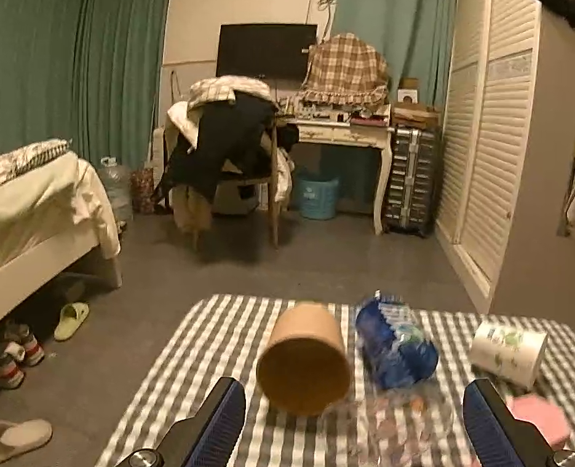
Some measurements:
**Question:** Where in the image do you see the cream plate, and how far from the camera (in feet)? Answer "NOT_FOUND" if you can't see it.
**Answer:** NOT_FOUND

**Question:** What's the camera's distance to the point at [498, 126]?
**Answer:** ~5.0 feet

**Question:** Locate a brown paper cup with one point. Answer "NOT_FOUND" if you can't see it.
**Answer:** [305, 366]

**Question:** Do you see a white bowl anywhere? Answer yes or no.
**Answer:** no

